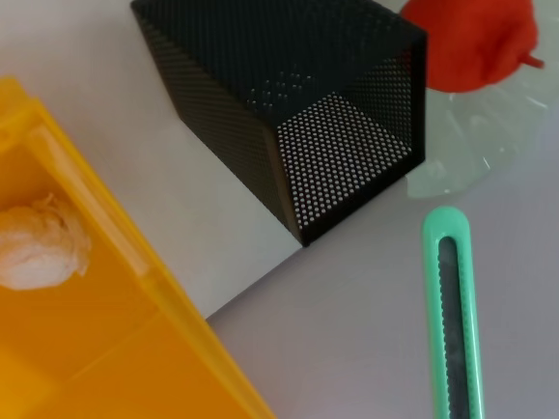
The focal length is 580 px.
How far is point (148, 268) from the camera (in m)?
0.190
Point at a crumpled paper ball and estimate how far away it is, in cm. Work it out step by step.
Location: (39, 241)
Opposite edges: (46, 193), (46, 287)
Span in the image = 287 - 193 = 94 px
Real span ~ 4.5 cm
Depth = focal length * real span / span in the image = 580 * 4.5 / 94 = 27.8 cm
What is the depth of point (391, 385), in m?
0.383
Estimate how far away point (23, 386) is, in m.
0.341
